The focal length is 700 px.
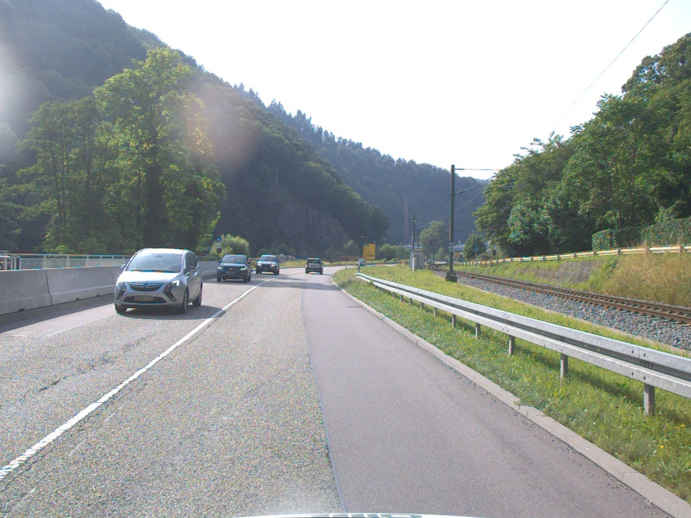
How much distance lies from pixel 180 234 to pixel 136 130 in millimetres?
12929

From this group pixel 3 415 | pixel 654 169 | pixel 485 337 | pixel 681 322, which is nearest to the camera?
pixel 3 415

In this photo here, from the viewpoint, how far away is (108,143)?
56.5 m

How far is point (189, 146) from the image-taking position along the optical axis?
186 feet

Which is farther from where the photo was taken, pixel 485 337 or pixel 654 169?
pixel 654 169

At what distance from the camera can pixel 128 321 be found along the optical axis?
1596cm

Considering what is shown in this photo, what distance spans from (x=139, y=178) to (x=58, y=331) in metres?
54.5

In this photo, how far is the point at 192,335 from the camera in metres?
13.7

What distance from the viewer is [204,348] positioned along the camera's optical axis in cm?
1181

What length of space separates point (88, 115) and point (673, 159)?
4423cm

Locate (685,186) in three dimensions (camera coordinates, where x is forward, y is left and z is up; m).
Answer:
(50.07, -24.15, 4.89)

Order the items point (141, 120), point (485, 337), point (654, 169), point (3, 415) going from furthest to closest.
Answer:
point (141, 120)
point (654, 169)
point (485, 337)
point (3, 415)

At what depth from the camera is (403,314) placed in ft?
57.6

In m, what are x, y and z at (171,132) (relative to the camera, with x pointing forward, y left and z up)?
(54.55, 13.69, 9.52)

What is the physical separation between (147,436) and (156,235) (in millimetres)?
53944

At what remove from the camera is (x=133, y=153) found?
54.9 m

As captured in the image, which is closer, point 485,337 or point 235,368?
point 235,368

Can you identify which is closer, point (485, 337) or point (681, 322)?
point (485, 337)

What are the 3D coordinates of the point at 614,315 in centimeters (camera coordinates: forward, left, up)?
(1984, -759, -151)

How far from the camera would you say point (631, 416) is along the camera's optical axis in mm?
6226

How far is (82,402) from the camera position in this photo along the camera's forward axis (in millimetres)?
7333

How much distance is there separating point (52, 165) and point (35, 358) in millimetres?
48811

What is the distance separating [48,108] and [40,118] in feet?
3.80
